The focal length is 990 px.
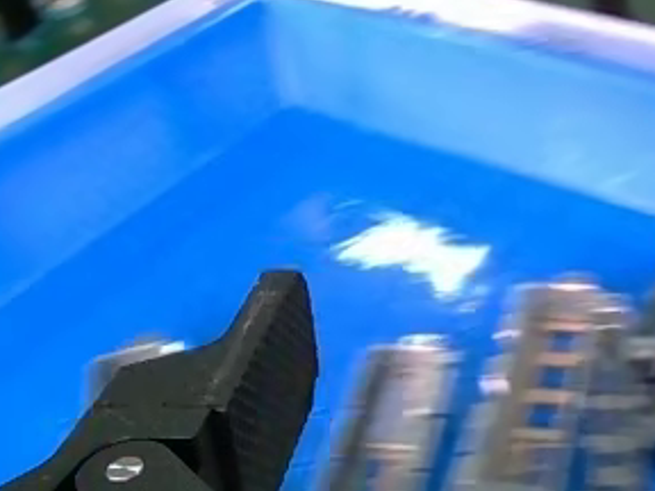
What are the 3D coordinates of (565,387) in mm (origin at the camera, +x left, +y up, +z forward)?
(-92, -56, 379)

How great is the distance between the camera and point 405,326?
0.447 m

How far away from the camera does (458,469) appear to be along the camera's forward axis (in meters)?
0.367

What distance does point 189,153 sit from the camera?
0.582 metres

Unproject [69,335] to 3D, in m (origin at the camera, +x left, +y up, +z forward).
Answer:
(0.113, -0.041, 0.489)

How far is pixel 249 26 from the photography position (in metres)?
0.593

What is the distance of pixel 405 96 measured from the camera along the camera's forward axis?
55.7 centimetres

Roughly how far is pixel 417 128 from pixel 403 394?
21.3 cm

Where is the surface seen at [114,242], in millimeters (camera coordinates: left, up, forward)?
(103, 2, 543)

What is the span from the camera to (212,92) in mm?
586

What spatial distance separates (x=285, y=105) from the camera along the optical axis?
0.626 m

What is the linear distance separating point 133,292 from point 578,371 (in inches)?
8.99

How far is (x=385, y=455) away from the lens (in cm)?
37.8

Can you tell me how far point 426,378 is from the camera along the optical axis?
38.9cm

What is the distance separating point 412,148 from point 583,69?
4.98 inches

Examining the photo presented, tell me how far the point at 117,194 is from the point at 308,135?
0.367ft

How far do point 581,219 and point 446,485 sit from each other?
0.176 metres

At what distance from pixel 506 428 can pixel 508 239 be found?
13.9 cm
